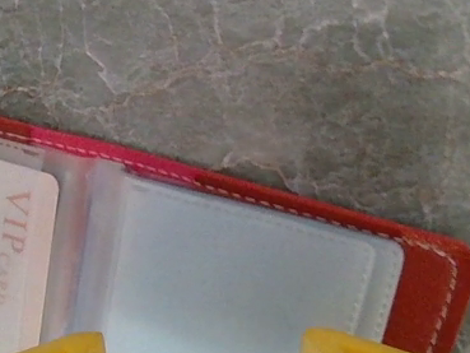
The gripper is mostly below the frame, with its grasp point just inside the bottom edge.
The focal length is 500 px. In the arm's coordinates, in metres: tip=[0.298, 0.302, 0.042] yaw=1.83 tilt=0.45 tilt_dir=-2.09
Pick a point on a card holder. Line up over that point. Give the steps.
Card holder: pixel (433, 293)
Where the gripper would land: (230, 305)
Error right in the image ≈ 0.042 m
Error up in the image ≈ 0.006 m
Image right, in the arm's axes = (cos(yaw), sin(yaw)) = (cos(1.83), sin(1.83)) = (-0.256, 0.967)
Image up, in the arm's axes = (-sin(yaw), cos(yaw)) = (-0.967, -0.256)
Move = error right × image right + error up × image up = 0.042 × (-0.256, 0.967) + 0.006 × (-0.967, -0.256) = (-0.017, 0.039) m
New position = tip + move = (0.298, 0.302) + (-0.017, 0.039) = (0.281, 0.341) m
Length of the move = √((-0.017)² + 0.039²) = 0.043 m
Lined up already (within 0.02 m)? 0.043 ≥ 0.02, so no
